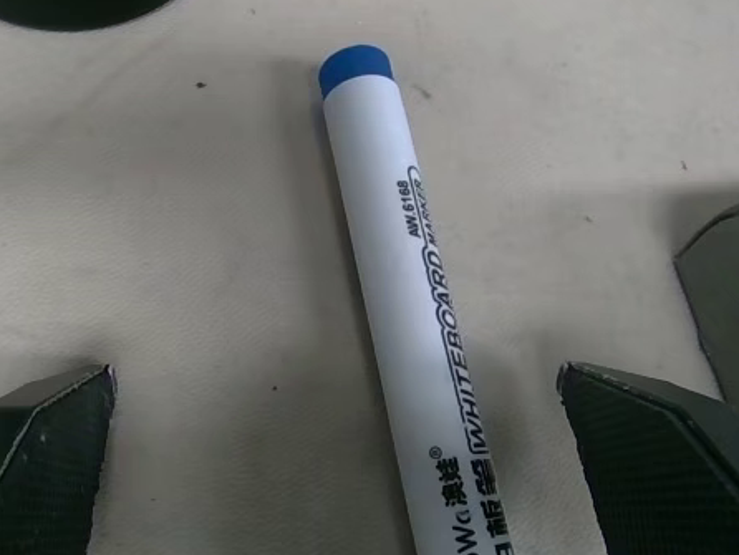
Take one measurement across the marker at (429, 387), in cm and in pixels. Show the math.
Actual size ≈ 1.3 cm
Endpoints: (385, 398), (469, 379)
Apparent size = √((469 - 385)² + (398 - 379)²) = 86 px
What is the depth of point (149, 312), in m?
0.110
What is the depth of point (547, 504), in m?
0.105
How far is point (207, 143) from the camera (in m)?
0.124
